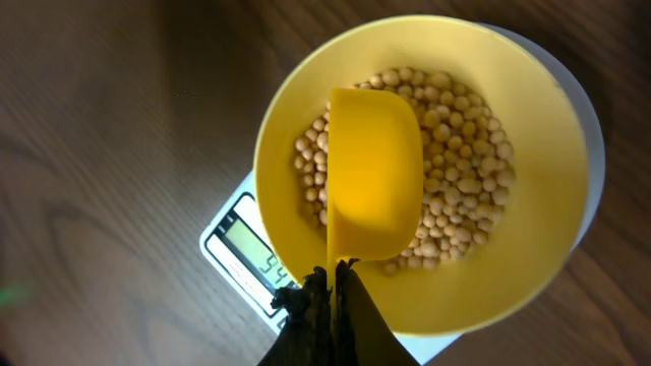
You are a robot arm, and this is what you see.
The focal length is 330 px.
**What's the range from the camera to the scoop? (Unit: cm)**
Looks like 9.9cm.

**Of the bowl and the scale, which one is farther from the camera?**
The scale is further.

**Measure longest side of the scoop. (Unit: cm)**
Somewhere around 5.4cm.

